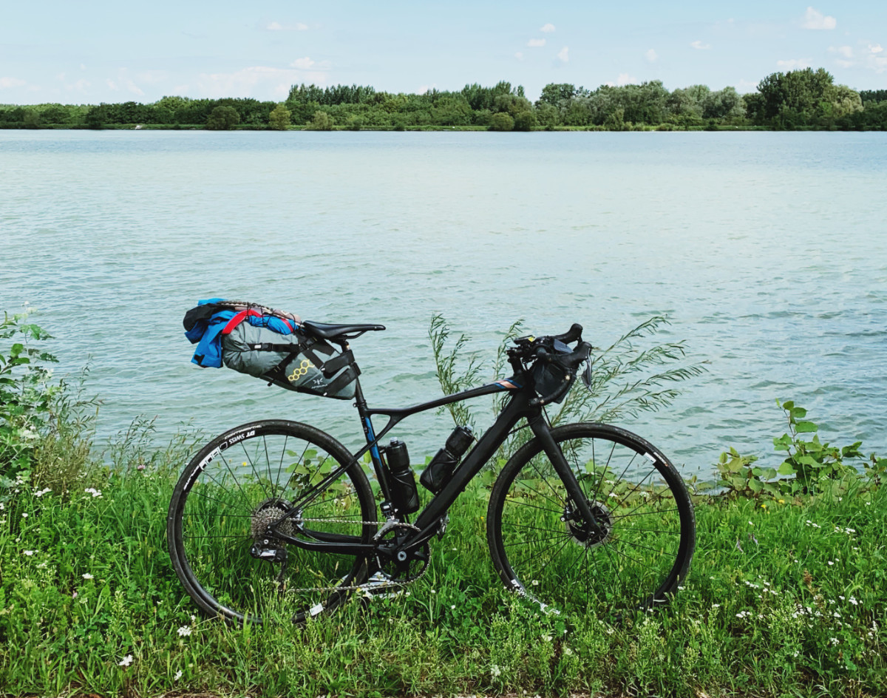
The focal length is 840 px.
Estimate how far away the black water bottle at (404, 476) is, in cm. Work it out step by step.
Endpoints: (393, 437), (407, 514)
Physical size: about 34.7 cm
Size in pixels = sqrt((407 - 393)^2 + (514 - 437)^2) = 78 px
Distance from the camera = focal length * physical size / size in pixels = 840 * 34.7 / 78 = 373.7 cm
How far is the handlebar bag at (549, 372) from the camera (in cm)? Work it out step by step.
Endpoints: (555, 338), (556, 403)
Physical size: about 27.3 cm
Size in pixels = sqrt((556 - 555)^2 + (403 - 338)^2) = 65 px
Distance from the camera = focal length * physical size / size in pixels = 840 * 27.3 / 65 = 352.8 cm
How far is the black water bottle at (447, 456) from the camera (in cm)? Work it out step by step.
Endpoints: (469, 429), (426, 488)
Physical size: about 32.6 cm
Size in pixels = sqrt((469 - 426)^2 + (488 - 429)^2) = 73 px
Distance from the camera = focal length * physical size / size in pixels = 840 * 32.6 / 73 = 375.1 cm
